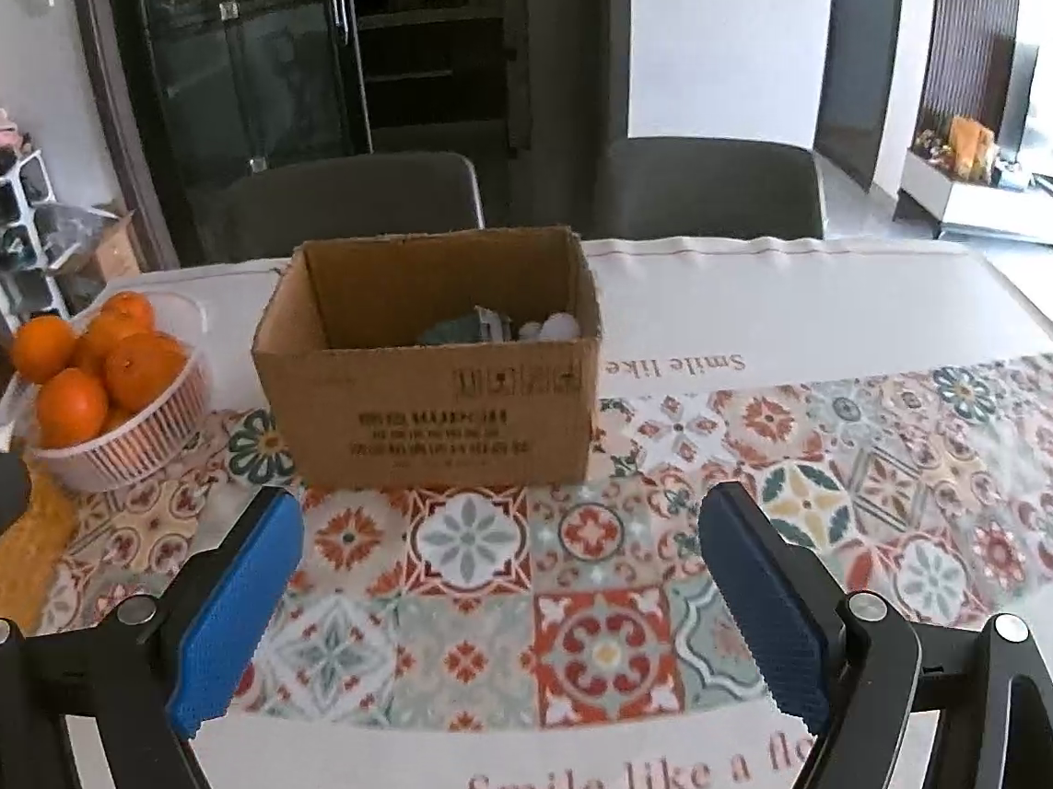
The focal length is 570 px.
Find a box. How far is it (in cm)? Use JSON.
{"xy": [369, 410], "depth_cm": 38.0}
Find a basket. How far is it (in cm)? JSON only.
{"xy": [139, 447], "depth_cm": 42.8}
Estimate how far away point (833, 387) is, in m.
0.505
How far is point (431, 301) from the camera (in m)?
0.497
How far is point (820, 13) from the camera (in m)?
1.214
